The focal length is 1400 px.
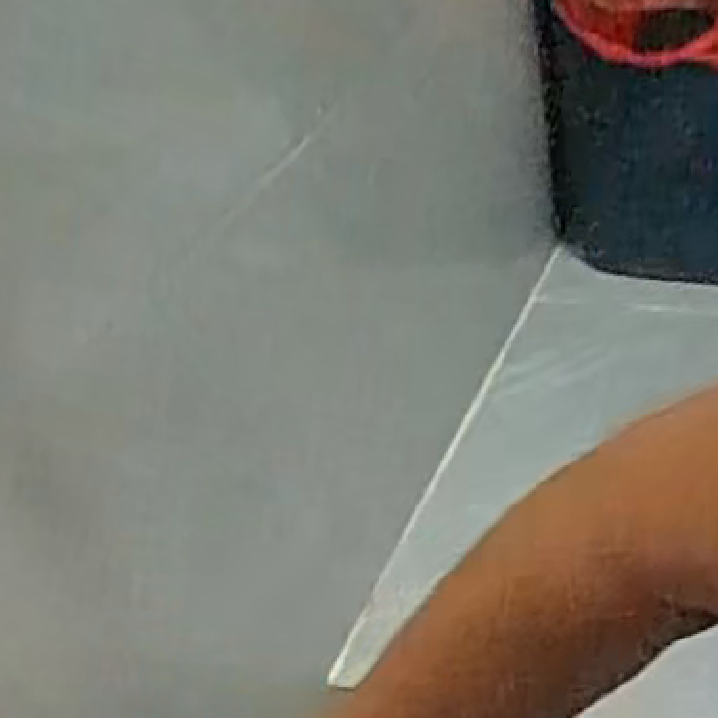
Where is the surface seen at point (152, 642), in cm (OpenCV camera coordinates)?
(-7.3, 10.1, 50.8)

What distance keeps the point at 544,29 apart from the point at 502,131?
8.1cm

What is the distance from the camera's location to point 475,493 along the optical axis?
0.889 meters

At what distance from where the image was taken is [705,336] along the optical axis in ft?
3.243

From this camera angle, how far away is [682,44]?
897mm

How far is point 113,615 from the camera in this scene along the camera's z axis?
1.638ft

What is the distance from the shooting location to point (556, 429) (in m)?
0.930

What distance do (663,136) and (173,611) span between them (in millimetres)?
620

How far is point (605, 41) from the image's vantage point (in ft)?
3.012

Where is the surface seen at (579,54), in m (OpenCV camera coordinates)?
(0.151, -0.208, 0.957)

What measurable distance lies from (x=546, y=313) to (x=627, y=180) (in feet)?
0.458

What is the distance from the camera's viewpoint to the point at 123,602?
50.2 cm

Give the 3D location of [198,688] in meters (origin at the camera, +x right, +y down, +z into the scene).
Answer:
(-0.059, 0.121, 0.521)

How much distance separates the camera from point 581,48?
95.7cm

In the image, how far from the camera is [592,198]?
1041mm

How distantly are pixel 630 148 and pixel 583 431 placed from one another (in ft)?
0.733
